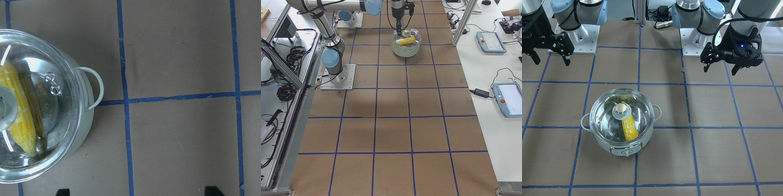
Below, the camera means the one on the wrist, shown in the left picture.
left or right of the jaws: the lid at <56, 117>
Easy: left.
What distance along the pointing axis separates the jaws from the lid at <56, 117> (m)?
Roughly 0.282 metres.
